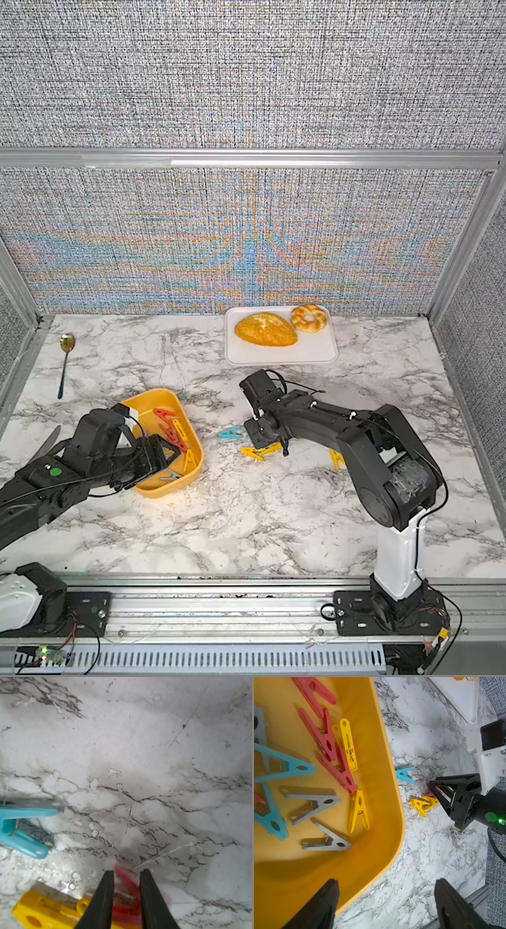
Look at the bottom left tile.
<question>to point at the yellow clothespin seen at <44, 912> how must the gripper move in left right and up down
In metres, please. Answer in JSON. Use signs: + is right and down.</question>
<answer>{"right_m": -0.054, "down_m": 0.015}</answer>
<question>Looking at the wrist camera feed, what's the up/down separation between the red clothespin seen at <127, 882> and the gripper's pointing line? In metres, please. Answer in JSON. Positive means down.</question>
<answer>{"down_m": 0.012}</answer>
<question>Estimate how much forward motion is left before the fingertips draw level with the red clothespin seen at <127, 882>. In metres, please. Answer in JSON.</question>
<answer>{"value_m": 0.007}</answer>
